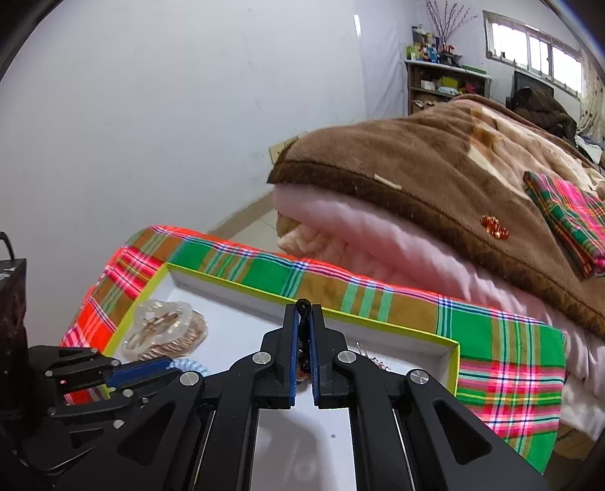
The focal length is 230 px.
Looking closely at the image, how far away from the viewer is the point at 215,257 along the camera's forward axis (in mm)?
258

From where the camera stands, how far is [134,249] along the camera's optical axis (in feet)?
0.997

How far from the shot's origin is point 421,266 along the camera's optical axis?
0.256 meters

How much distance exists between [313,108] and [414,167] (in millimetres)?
974

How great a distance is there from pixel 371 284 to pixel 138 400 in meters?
0.202

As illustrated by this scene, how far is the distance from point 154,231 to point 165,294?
154mm

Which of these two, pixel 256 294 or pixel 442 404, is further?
pixel 256 294

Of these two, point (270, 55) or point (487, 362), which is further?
point (270, 55)

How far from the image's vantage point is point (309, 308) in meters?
0.115

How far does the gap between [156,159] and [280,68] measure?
66.5cm

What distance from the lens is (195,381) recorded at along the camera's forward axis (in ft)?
0.206

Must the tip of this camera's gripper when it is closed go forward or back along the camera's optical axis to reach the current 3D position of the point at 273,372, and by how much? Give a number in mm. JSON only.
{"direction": "back", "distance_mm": 55}

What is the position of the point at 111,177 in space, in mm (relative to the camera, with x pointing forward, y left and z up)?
(582, 663, 266)

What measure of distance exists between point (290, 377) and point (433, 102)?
223.2 centimetres

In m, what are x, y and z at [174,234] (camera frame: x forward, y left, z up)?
(0.306, 0.186, 0.028)

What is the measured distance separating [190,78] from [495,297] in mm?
1019

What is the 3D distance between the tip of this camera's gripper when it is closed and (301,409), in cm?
7.4

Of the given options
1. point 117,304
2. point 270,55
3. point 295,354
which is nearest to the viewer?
point 295,354

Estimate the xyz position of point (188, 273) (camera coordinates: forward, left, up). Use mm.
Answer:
(212, 112, -20)

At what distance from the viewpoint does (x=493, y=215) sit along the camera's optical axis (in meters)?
0.273

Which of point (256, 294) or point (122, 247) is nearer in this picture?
point (256, 294)

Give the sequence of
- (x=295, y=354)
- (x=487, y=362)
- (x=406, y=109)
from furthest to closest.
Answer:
(x=406, y=109) > (x=487, y=362) > (x=295, y=354)

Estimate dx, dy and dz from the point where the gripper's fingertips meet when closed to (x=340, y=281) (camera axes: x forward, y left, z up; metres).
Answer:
(0.075, -0.034, 0.011)

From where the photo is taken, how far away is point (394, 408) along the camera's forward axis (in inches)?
2.52

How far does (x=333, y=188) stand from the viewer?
1.024 feet

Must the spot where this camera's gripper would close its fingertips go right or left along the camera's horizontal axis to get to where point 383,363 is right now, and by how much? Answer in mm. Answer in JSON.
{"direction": "right", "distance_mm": 59}

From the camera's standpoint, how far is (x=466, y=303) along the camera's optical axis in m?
0.167
